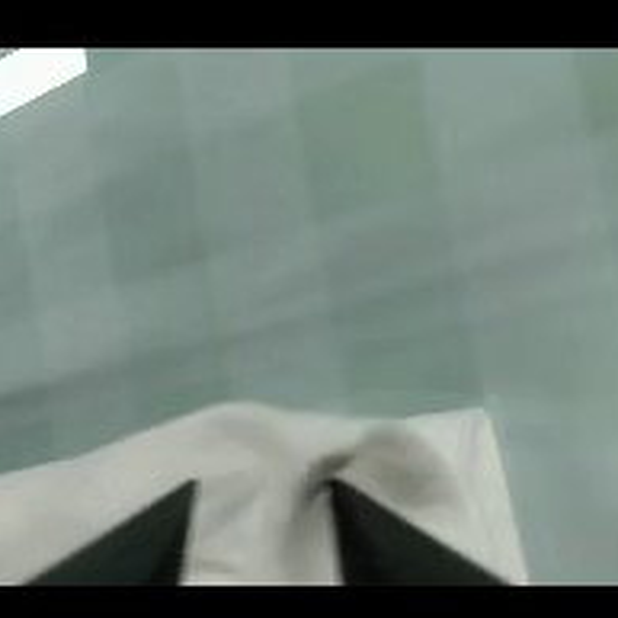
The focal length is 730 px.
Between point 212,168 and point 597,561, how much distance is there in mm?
164

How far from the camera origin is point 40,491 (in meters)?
0.264

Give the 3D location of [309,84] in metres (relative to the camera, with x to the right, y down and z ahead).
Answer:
(0.000, -0.070, 0.234)

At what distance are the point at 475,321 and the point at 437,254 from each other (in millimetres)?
22

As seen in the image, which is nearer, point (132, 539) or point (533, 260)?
point (132, 539)

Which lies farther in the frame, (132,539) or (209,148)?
(209,148)

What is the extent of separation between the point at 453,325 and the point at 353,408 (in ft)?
0.125

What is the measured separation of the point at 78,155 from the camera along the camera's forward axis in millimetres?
272

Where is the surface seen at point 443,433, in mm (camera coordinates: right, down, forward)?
(37, 35, 205)

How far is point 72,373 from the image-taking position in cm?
26.5

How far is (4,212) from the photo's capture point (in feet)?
0.936

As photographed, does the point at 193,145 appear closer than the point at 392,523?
No

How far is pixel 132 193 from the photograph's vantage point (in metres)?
0.260

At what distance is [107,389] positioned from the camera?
10.16 inches

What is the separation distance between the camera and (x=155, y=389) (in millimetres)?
250

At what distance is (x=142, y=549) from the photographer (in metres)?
0.142

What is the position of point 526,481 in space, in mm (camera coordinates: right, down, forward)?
(58, 47, 199)

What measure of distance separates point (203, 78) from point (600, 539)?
0.185m

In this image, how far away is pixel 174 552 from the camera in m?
0.157

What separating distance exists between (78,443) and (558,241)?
0.176 meters

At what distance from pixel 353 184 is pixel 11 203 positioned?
0.143 m
